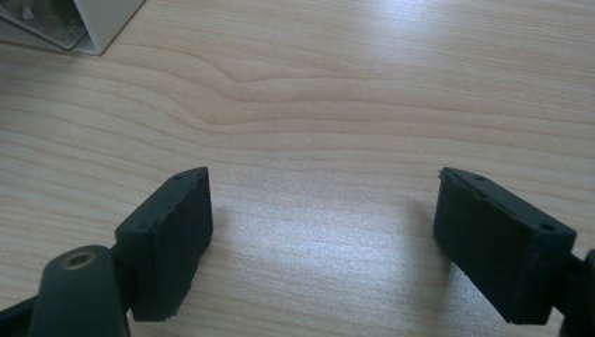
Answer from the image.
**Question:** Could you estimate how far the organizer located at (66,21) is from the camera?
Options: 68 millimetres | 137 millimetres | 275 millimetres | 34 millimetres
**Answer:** 137 millimetres

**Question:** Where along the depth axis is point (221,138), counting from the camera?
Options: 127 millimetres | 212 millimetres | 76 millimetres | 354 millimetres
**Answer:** 127 millimetres

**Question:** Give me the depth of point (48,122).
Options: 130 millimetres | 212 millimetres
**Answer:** 130 millimetres

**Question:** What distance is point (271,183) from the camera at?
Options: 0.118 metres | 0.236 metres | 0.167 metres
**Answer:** 0.118 metres

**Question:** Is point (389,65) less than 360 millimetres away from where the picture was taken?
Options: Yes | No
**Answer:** Yes

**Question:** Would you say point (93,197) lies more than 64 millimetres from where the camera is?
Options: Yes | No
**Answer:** Yes

